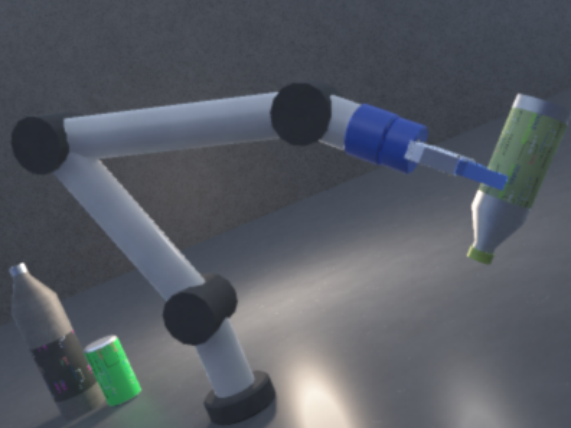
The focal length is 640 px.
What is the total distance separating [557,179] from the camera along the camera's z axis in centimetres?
162.2

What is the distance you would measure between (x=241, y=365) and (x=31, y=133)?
435mm

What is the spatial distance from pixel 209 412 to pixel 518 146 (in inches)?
21.70

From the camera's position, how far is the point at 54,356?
1.198 m

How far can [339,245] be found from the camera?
1.875 metres

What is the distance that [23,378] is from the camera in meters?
1.766

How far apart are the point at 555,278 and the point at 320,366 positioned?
38.2cm

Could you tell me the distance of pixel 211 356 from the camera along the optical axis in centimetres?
90.0

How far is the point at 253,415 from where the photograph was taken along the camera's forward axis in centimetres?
89.2

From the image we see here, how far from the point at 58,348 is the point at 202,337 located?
45.7 cm

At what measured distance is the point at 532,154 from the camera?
721mm

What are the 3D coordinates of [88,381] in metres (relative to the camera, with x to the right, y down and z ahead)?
(-0.384, 0.326, 1.229)

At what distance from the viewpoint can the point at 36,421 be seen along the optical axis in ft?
4.242

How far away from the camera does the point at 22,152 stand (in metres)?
0.898

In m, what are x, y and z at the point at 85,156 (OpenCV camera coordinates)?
(-0.280, -0.080, 0.906)

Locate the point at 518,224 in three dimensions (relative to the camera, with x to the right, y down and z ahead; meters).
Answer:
(0.270, 0.012, 0.742)
